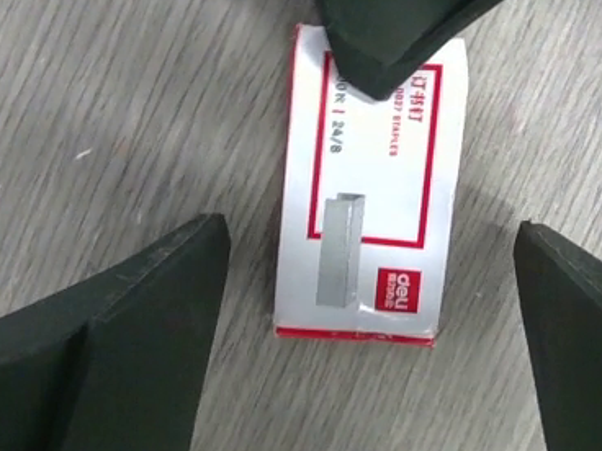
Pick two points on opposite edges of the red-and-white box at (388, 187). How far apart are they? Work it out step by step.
Actual size: about 3.9 cm
Endpoints: (285, 180), (453, 192)
Size in pixels = sqrt((453 - 285)^2 + (192 - 180)^2) = 168 px
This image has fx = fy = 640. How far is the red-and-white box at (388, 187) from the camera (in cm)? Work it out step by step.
Depth = focal length * actual size / size in pixels = 640 * 3.9 / 168 = 14.9 cm
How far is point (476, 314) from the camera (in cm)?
16.1
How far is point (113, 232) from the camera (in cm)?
15.2
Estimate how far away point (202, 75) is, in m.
0.151
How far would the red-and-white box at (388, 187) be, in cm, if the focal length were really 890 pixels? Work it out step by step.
Depth = focal length * actual size / size in pixels = 890 * 3.9 / 168 = 20.7 cm
